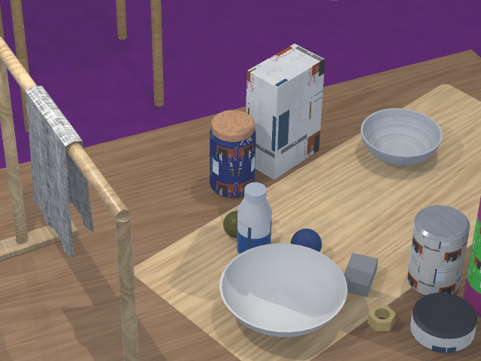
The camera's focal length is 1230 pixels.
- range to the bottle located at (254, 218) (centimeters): 169
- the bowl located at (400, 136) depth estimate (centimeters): 198
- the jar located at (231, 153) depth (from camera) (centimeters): 180
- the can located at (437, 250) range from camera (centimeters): 164
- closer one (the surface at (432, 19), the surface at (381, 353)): surface at (381, 353)
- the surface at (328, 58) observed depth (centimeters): 379
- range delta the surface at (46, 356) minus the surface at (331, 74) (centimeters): -211
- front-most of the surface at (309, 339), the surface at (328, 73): surface at (309, 339)
